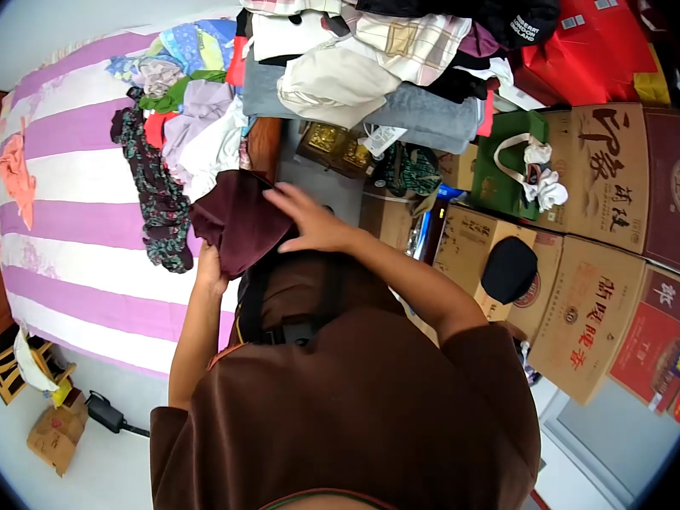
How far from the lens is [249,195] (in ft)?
1.546

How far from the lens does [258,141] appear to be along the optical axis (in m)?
0.783

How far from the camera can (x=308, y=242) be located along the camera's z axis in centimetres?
44.5

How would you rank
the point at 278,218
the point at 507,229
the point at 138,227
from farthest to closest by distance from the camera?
1. the point at 138,227
2. the point at 507,229
3. the point at 278,218

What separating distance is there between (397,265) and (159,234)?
90.2 centimetres

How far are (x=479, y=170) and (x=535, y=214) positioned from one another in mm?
291

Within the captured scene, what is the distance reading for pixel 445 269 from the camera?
87.6 centimetres

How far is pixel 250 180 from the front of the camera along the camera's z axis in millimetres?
510

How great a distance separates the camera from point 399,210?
1.106m

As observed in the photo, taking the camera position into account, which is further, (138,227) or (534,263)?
(138,227)

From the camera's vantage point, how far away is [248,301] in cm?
38.3

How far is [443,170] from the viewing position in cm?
99.9

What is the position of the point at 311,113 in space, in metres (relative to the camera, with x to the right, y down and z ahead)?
(-0.060, -0.314, 0.517)

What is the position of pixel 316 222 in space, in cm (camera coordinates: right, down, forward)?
(-3.9, -5.5, 44.2)

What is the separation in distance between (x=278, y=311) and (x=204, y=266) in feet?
0.583

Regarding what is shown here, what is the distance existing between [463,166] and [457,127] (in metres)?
0.448

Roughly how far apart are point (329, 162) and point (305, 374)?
0.963 metres

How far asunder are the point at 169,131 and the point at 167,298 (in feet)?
2.300

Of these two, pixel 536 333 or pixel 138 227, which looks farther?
pixel 138 227

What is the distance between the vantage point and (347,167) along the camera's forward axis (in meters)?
1.084

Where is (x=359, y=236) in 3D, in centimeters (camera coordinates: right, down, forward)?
(3.1, -3.0, 41.9)

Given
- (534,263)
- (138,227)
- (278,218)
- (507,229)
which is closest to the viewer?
(278,218)
